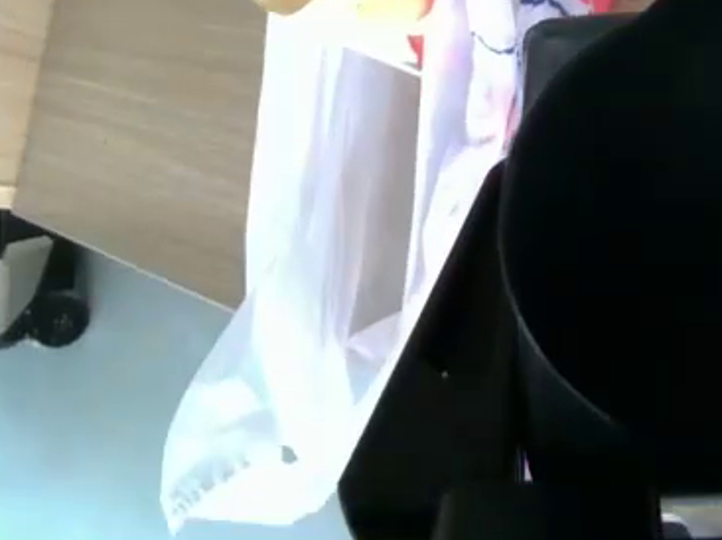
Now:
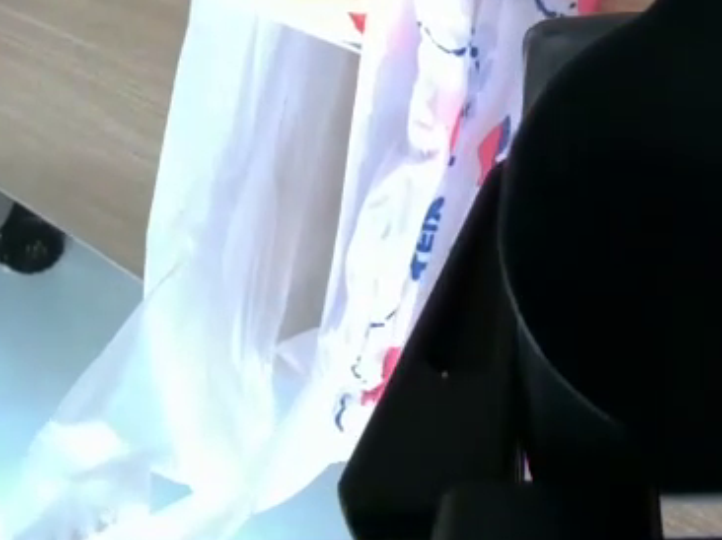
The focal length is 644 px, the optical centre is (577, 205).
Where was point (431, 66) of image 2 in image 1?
[484, 65]
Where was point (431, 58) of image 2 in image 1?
[484, 59]
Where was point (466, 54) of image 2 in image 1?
[514, 53]
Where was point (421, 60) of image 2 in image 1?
[476, 62]
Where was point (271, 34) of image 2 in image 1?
[337, 59]
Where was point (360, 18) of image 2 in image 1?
[416, 40]
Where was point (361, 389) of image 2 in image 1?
hidden
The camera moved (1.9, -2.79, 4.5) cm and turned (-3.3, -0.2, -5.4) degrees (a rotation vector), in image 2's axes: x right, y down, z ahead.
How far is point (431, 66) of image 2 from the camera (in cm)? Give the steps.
Match in image 1: (484, 65)
Lens distortion: small
Corrected for the turn = (484, 65) rotated by (3.3, 0.2, 5.4) degrees = (500, 18)
Disparity in x = 500 − 431 = 69 px
Pixels from centre = 500 − 577 = -77 px
Depth = (focal length × move right − pixels from centre × move ahead) ÷ disparity = (644 × 1.9 − (-77) × 4.5) ÷ 69 = (1223.6 − (-346.5)) ÷ 69 = 1570.1 ÷ 69 = 22.8 cm
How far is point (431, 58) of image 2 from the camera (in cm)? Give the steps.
Match in image 1: (484, 59)
Lens distortion: small
Corrected for the turn = (484, 59) rotated by (3.3, 0.2, 5.4) degrees = (501, 11)
Disparity in x = 501 − 431 = 70 px
Pixels from centre = 501 − 577 = -76 px
Depth = (focal length × move right − pixels from centre × move ahead) ÷ disparity = (644 × 1.9 − (-76) × 4.5) ÷ 70 = (1223.6 − (-342)) ÷ 70 = 1565.6 ÷ 70 = 22.4 cm
